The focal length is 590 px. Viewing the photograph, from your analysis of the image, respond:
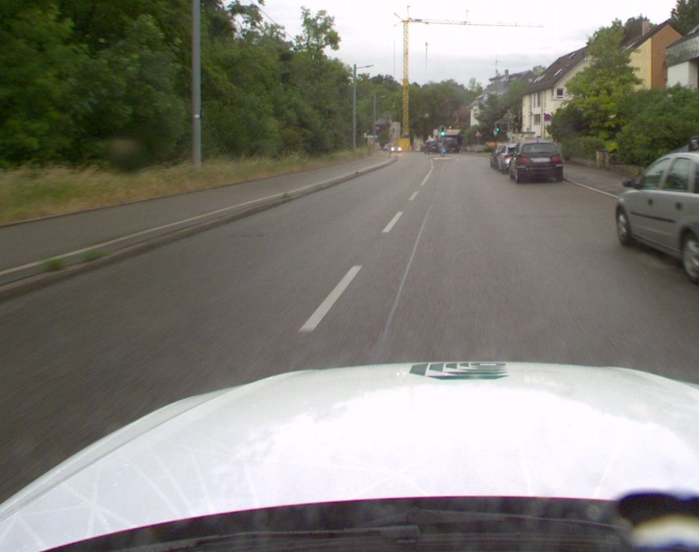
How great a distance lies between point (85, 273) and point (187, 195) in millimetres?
9623

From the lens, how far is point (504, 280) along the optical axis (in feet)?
21.7

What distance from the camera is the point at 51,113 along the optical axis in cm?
1834

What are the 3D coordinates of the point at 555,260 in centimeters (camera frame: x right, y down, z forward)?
(267, -17, 741)

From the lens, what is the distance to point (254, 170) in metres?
25.1

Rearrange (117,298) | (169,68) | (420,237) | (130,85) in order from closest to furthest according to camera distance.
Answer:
(117,298), (420,237), (130,85), (169,68)

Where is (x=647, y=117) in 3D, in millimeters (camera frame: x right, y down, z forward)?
(11684, -5886, 20771)

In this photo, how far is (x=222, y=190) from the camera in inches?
763

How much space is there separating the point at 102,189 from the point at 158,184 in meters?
2.15

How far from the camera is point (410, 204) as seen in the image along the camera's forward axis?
1502cm

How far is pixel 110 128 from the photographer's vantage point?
1932 cm

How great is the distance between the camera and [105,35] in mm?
21479

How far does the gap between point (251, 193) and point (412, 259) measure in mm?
11531

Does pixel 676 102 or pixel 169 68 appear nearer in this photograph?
pixel 676 102

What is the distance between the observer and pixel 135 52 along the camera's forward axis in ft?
62.9

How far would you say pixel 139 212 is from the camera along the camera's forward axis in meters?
13.6

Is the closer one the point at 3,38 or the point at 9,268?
the point at 9,268

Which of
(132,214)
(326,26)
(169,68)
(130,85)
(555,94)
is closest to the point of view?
(132,214)

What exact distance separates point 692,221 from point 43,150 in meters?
16.9

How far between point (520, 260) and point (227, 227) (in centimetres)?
644

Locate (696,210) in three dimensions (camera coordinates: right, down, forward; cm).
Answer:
(368, -63, 572)

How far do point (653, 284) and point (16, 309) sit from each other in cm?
650

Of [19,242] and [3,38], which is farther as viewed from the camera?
[3,38]
